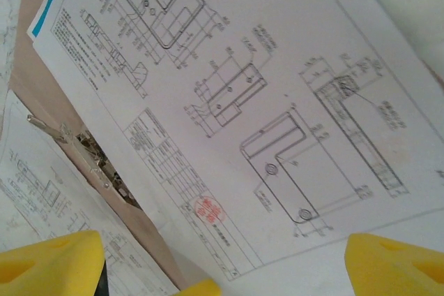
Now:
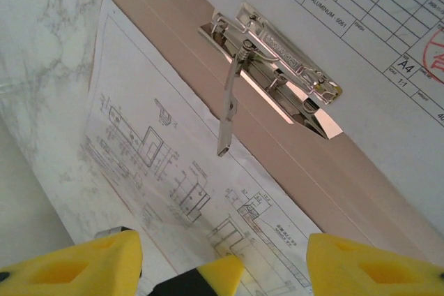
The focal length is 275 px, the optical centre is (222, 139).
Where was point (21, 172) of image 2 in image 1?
out of view
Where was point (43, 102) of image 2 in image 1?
out of view
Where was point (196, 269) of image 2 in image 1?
moved
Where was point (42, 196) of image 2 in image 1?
out of view
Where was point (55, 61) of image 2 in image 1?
out of view
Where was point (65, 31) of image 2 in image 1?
out of view
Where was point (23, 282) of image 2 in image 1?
on the gripper
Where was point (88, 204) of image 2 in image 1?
hidden
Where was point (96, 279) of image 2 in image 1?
on the gripper
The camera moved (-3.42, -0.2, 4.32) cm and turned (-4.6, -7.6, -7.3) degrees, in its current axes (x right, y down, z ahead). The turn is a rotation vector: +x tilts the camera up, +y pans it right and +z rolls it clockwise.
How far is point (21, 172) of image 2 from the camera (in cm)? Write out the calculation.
In image 1: out of view, so can't triangulate
Estimated depth ≈ 66.1 cm
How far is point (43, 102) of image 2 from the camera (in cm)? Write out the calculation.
In image 1: out of view, so can't triangulate
Estimated depth ≈ 40.4 cm
